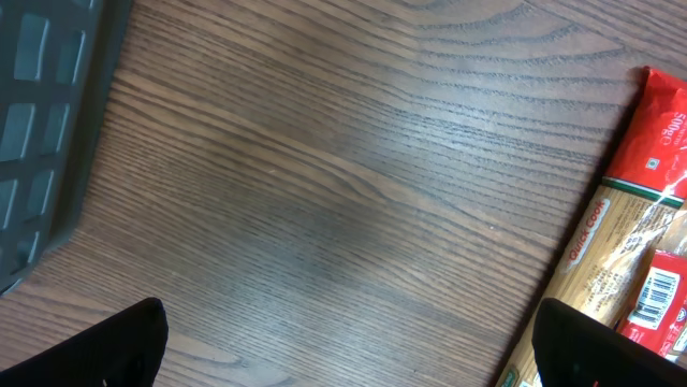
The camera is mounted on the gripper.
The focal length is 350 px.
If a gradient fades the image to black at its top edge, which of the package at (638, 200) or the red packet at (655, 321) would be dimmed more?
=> the package
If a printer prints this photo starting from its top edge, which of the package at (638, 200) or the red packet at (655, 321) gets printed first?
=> the package
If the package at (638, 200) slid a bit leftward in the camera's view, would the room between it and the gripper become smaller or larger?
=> smaller
